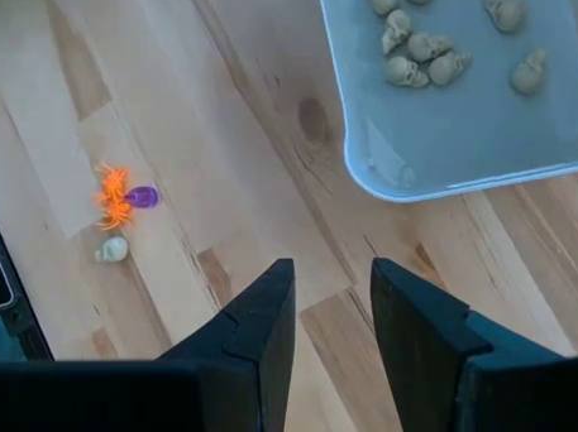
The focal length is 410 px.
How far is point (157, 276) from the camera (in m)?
0.281
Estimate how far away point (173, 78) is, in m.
0.279
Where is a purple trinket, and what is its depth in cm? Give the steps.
Pixel: (142, 197)
Opposite edges: (125, 197), (158, 197)
Size in the image = 158 - 125 = 33 px
Physical size ≈ 2.4 cm
Depth = focal length × physical size / size in the image = 410 × 2.4 / 33 = 29.8 cm
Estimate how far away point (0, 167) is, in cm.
31.2
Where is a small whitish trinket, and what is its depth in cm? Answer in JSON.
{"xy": [113, 250], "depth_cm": 27.5}
